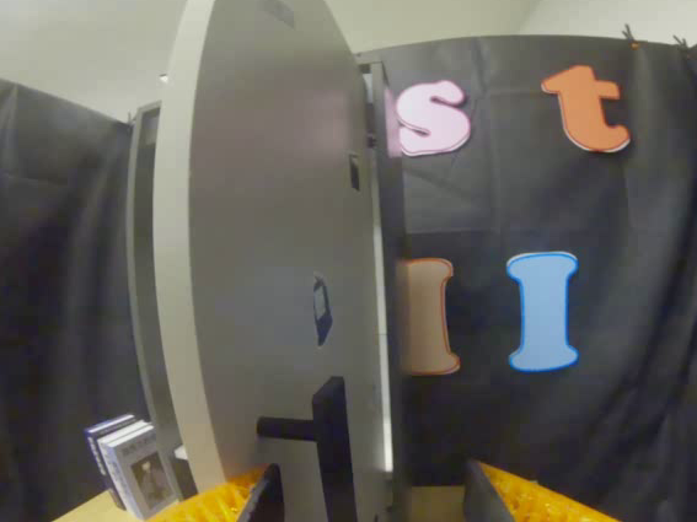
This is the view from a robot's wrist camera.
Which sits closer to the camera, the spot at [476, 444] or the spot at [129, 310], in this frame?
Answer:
the spot at [476, 444]
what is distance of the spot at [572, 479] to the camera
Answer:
27.6 in
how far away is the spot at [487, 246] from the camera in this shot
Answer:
31.2 in
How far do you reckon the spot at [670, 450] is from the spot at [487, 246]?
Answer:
27.1 in
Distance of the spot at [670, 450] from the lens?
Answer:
22.7 in
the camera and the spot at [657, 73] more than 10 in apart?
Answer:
yes
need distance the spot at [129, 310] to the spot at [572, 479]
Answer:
53.0 in
